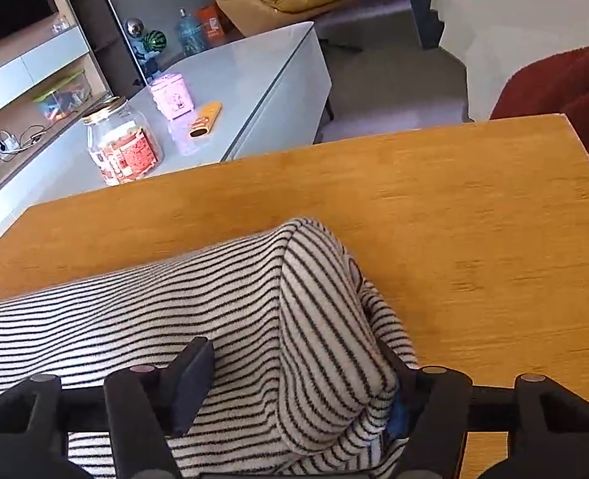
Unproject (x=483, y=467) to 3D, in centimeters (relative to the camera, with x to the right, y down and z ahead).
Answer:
(6.5, 7.7, 13.0)

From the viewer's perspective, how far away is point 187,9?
394.5 cm

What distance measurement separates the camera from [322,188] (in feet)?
1.01

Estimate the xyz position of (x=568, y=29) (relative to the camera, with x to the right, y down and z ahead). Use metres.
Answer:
(0.494, -0.378, 0.642)

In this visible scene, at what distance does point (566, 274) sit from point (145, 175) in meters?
0.70

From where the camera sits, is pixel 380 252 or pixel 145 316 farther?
pixel 380 252

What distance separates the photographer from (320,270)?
150 mm

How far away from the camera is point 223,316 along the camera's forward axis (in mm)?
146

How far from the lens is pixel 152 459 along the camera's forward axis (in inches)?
2.37

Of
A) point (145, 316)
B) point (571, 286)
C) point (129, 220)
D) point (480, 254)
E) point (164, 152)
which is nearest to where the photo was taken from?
point (145, 316)

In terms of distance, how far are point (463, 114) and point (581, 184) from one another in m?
1.34

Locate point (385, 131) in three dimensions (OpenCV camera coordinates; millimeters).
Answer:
(313, -373, 1512)

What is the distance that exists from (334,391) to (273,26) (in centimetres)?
221.5

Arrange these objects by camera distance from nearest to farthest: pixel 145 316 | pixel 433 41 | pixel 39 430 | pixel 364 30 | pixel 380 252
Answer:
pixel 39 430
pixel 145 316
pixel 380 252
pixel 433 41
pixel 364 30

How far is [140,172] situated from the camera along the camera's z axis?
0.75 meters

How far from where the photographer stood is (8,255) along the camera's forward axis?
41.1 cm

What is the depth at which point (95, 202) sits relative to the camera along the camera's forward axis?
430 mm

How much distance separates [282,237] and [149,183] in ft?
0.95

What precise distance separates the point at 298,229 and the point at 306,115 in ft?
3.58

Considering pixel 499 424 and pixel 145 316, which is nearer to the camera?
pixel 499 424

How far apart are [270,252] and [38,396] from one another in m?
0.10

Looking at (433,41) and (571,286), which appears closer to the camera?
(571,286)

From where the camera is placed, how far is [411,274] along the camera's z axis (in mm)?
218
